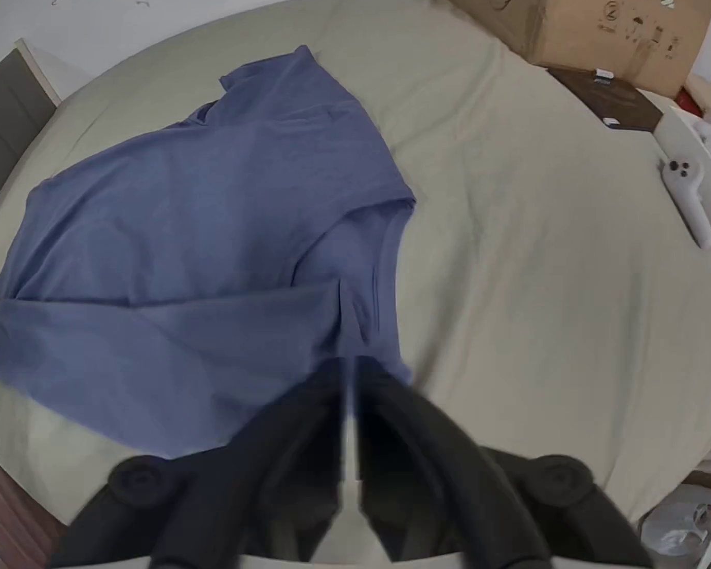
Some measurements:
* **distance from camera to the point at x=602, y=182:** 0.22 m
* **estimated depth of the point at x=161, y=264:** 0.23 m
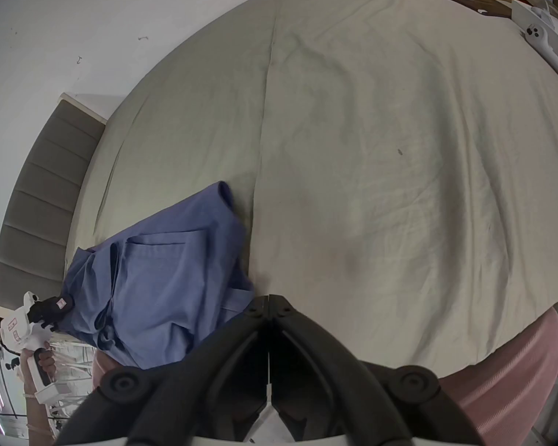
* **distance from camera to the point at x=128, y=116:** 0.56 m
* **estimated depth of the point at x=278, y=235:** 0.18 m
